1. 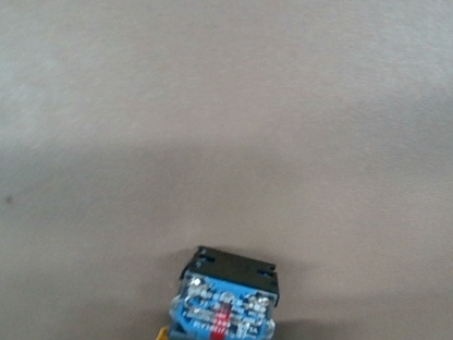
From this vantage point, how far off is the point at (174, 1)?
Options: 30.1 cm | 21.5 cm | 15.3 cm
15.3 cm
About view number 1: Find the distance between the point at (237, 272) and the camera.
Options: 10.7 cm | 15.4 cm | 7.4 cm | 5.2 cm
15.4 cm
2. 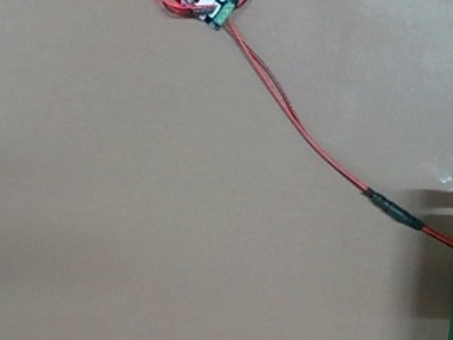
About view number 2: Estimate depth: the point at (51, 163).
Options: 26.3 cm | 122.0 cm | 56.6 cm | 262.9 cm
56.6 cm
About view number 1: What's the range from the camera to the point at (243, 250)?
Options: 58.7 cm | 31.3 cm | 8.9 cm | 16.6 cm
16.6 cm
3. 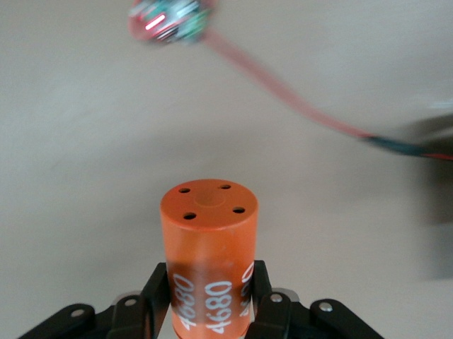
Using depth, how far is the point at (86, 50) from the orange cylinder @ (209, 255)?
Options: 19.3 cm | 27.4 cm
27.4 cm
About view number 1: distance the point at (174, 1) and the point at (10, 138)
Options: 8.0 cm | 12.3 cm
8.0 cm
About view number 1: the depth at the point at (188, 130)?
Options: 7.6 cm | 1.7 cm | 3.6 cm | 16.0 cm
16.0 cm
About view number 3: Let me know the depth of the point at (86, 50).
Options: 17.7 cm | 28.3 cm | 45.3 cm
28.3 cm
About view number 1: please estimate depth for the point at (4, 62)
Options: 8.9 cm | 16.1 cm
16.1 cm
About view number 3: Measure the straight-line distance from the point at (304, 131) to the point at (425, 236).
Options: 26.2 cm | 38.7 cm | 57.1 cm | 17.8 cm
17.8 cm
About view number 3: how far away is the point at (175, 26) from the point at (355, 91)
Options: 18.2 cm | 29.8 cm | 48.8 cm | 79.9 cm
18.2 cm
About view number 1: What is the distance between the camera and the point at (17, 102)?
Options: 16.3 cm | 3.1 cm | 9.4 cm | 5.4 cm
16.3 cm
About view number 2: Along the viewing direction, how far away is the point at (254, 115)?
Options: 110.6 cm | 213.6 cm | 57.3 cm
57.3 cm
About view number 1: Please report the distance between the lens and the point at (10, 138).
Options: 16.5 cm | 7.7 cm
16.5 cm
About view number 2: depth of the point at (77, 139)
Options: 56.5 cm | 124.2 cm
56.5 cm
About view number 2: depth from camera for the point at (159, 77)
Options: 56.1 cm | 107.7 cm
56.1 cm
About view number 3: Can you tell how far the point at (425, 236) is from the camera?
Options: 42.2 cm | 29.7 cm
29.7 cm
